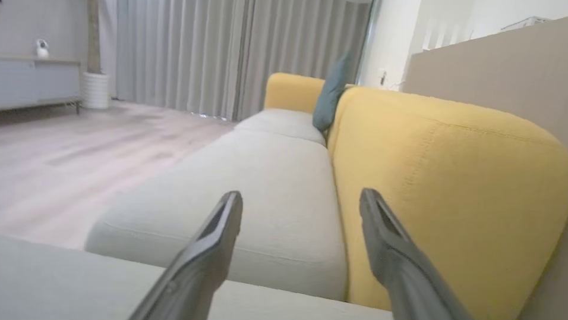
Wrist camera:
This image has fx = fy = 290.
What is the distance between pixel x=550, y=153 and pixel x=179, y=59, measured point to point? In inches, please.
153.3
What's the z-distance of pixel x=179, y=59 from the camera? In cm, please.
371.6
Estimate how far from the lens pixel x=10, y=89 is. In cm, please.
215.4
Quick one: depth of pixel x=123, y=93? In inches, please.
153.2
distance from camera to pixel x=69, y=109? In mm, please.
3038
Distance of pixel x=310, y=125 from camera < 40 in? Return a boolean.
false
